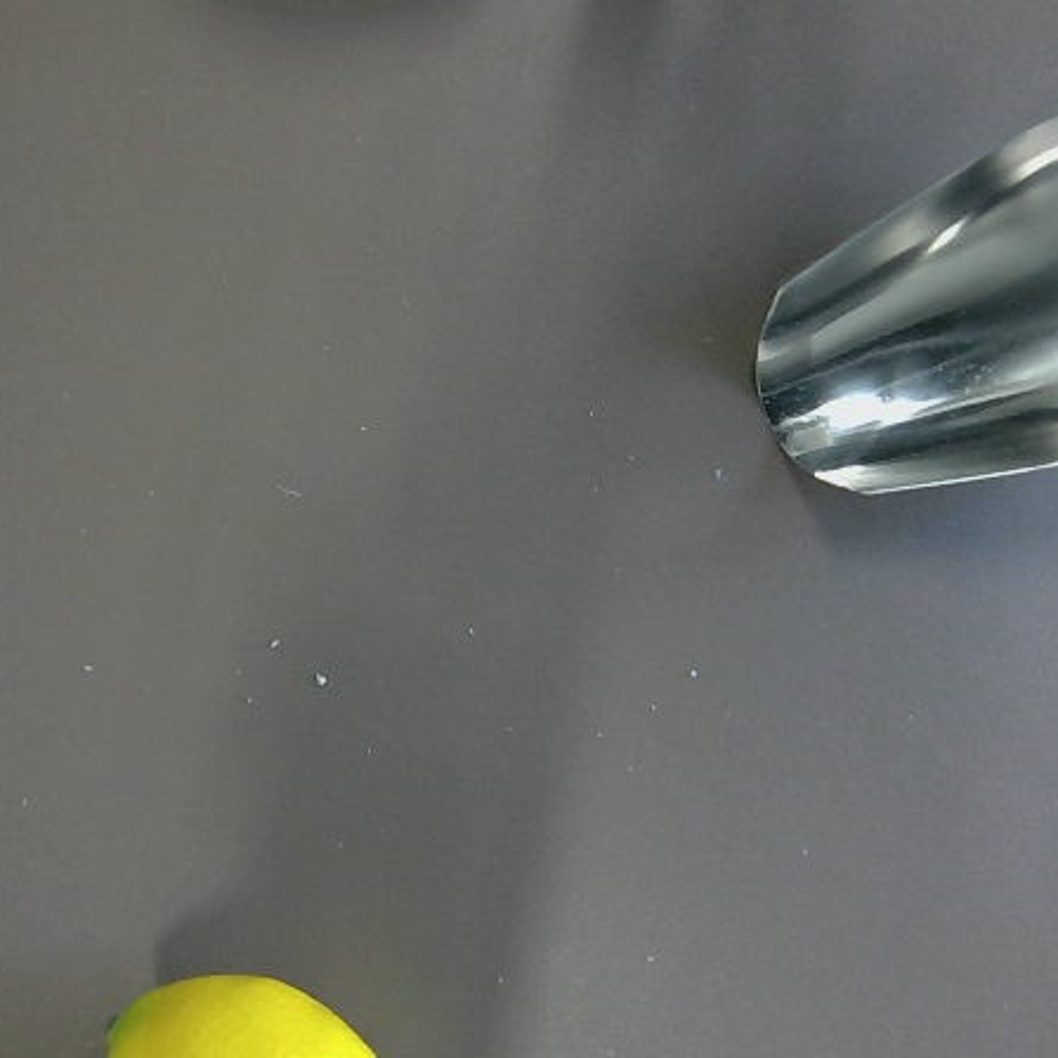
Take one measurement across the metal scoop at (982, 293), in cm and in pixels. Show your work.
Real size ≈ 8.8 cm
Endpoints: (961, 173), (1014, 473)
Size in pixels = √((1014 - 961)² + (473 - 173)²) = 305 px
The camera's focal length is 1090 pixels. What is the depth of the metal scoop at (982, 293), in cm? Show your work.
Depth = focal length × real size / size in pixels = 1090 × 8.8 / 305 = 31.4 cm
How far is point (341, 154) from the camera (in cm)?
37.2
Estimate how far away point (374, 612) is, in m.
0.355
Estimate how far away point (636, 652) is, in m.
0.342
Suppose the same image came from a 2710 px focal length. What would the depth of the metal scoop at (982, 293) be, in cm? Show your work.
Depth = focal length × real size / size in pixels = 2710 × 8.8 / 305 = 78.2 cm
